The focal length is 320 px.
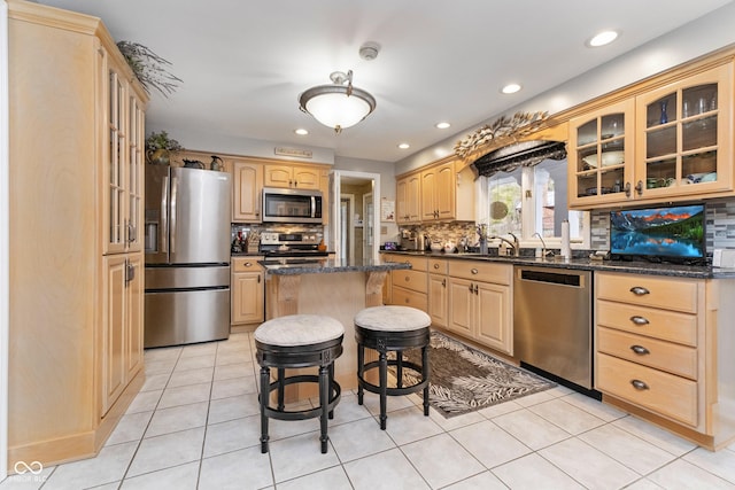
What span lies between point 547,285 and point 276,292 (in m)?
1.96

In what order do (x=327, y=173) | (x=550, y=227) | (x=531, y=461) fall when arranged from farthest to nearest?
(x=327, y=173), (x=550, y=227), (x=531, y=461)

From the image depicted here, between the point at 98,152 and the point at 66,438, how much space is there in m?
1.41

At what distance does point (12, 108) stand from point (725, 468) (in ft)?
12.1

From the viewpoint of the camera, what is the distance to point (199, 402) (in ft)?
6.99

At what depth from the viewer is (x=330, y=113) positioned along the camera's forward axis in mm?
2189

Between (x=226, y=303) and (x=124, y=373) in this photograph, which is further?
(x=226, y=303)

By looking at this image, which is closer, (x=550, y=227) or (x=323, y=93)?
(x=323, y=93)

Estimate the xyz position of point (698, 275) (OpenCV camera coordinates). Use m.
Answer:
(1.65, 0.15, 1.58)

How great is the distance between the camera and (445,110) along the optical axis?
10.8 ft

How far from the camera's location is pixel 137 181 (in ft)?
7.36

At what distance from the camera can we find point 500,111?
3309 millimetres

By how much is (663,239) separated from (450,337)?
6.65 ft

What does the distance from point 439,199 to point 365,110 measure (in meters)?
2.31

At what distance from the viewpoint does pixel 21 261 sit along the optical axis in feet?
4.83

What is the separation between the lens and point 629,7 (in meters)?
1.81

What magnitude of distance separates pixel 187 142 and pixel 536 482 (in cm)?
444

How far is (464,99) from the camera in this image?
304 cm

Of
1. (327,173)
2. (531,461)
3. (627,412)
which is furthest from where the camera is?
(327,173)

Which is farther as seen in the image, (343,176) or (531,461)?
(343,176)

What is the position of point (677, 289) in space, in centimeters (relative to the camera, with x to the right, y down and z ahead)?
(164, 24, 169)

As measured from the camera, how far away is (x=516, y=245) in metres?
3.38

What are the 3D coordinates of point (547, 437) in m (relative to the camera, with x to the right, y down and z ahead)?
(0.97, 1.04, 1.72)
